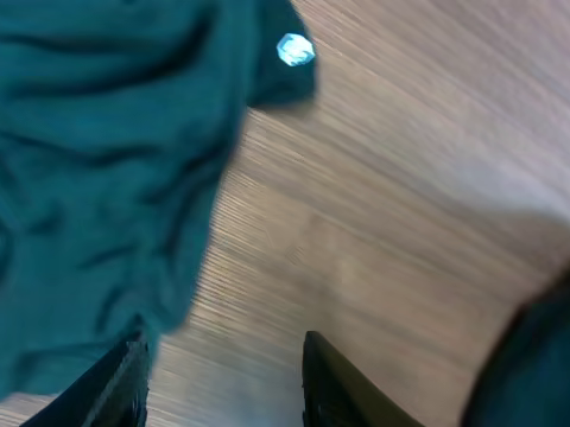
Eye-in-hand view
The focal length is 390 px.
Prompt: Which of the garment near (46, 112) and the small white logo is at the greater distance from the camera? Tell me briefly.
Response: The farther one is the small white logo.

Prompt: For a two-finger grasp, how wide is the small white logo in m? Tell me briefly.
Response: Around 0.023 metres, I'd say.

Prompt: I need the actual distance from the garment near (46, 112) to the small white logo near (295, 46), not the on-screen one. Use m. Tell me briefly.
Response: It comes to 0.155 metres.

